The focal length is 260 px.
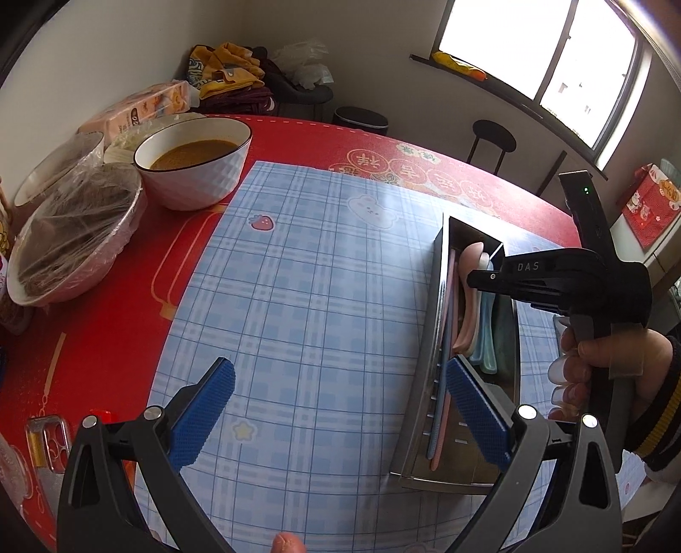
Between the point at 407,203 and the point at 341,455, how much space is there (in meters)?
0.317

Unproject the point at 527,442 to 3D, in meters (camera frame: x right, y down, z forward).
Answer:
(0.053, 0.045, 0.049)

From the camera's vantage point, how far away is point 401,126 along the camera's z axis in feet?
3.464

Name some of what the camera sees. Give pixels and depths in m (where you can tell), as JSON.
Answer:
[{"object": "carton", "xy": [141, 111]}, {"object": "stool", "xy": [493, 141], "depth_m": 0.968}, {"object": "tray", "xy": [425, 340]}]

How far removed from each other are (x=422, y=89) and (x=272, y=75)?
667mm

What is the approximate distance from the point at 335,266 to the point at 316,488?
199mm

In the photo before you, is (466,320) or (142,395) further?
(466,320)

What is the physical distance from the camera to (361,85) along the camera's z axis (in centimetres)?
91.5

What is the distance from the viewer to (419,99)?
940 mm

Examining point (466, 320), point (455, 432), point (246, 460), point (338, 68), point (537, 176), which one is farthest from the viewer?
point (537, 176)

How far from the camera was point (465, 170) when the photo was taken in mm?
488

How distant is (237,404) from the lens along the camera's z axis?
0.548ft

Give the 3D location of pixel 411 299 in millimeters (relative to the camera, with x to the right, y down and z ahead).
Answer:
(73, 17, 253)

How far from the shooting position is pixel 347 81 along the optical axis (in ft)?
2.951

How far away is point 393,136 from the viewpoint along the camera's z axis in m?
1.099

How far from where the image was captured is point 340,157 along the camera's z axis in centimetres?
39.5

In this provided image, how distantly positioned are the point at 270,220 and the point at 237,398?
0.190 m

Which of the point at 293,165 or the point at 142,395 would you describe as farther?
the point at 293,165
